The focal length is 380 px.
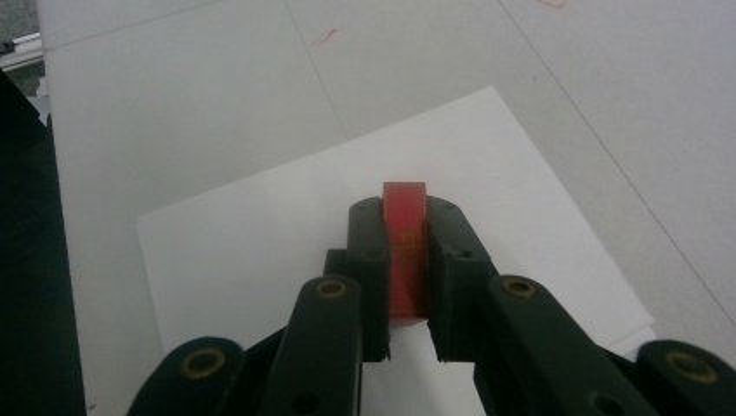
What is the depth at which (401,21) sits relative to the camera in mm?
169

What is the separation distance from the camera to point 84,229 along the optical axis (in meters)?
0.134

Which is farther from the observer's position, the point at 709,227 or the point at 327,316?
the point at 709,227

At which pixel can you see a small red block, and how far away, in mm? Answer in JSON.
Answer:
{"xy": [405, 248], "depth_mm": 92}

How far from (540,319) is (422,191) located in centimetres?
4.5

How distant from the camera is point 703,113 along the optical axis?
0.152 m

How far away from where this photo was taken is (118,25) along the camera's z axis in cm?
16.8

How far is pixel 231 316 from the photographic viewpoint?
12.4cm

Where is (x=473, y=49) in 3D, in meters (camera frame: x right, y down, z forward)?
(0.046, -0.069, 0.163)

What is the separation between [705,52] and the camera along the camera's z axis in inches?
6.42

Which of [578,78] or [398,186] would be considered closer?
[398,186]

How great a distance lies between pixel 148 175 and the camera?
14.2 centimetres

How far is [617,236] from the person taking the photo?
13.3cm

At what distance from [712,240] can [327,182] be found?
0.456 ft

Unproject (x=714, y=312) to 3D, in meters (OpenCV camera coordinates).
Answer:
(0.114, 0.035, 0.124)

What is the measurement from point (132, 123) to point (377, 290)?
130 millimetres

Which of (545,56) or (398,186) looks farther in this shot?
(545,56)

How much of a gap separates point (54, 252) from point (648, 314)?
0.242 metres
